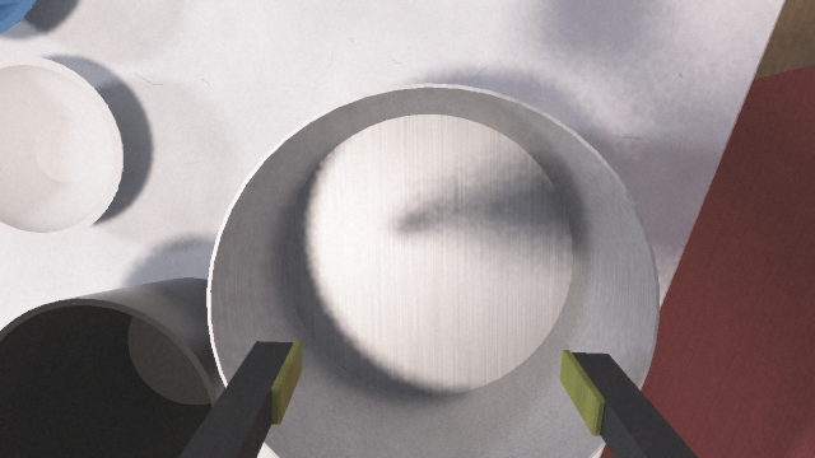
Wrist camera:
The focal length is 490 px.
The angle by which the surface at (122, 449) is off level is 81 deg.
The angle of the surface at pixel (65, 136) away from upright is 90 deg.
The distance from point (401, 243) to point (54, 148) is 7.6 inches.
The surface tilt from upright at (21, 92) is 49 deg.
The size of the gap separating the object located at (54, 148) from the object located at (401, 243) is 3.1 inches.
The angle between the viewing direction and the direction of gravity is 8 deg.
